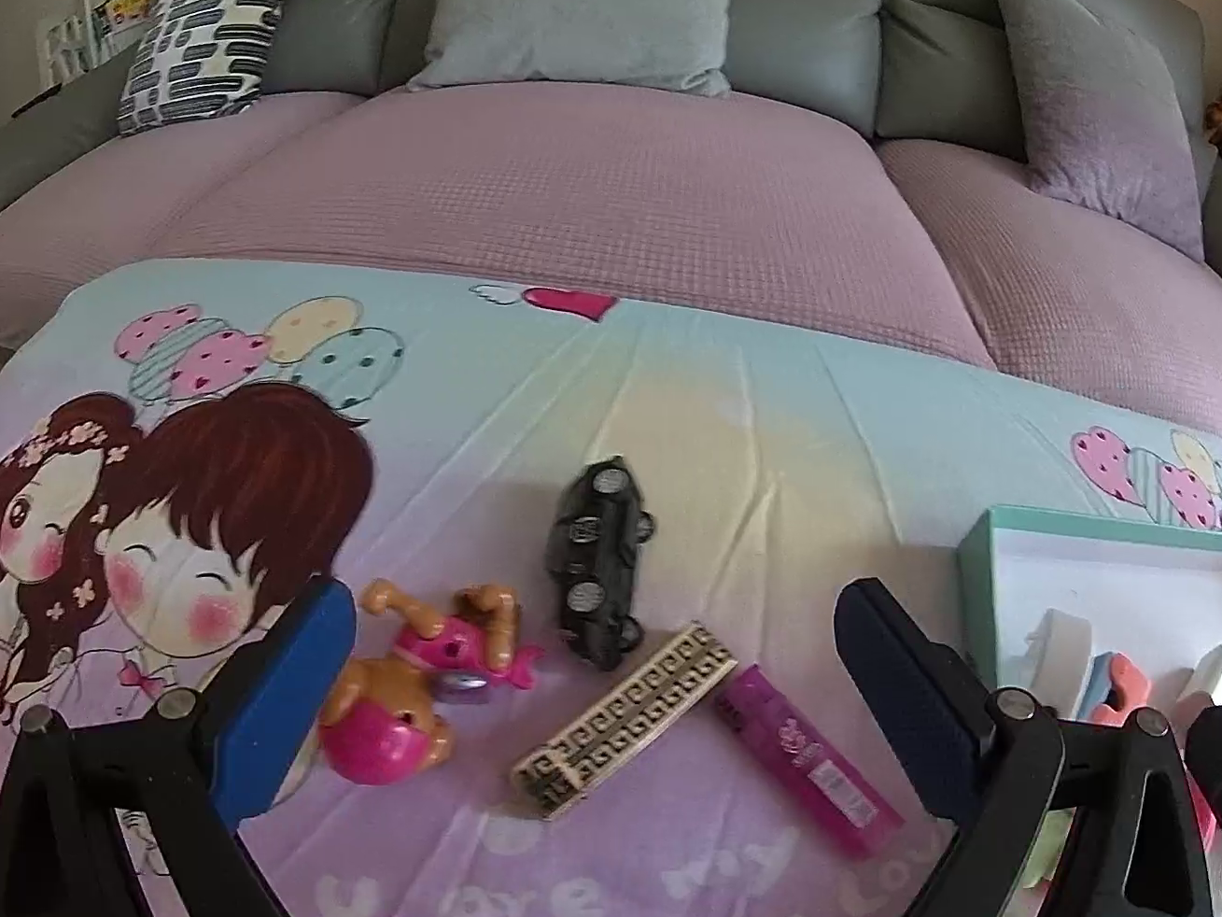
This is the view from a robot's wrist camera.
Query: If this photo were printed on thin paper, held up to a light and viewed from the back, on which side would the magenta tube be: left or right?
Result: Left.
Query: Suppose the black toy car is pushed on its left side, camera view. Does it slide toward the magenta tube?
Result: Yes.
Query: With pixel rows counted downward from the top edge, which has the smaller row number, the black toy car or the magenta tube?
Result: The black toy car.
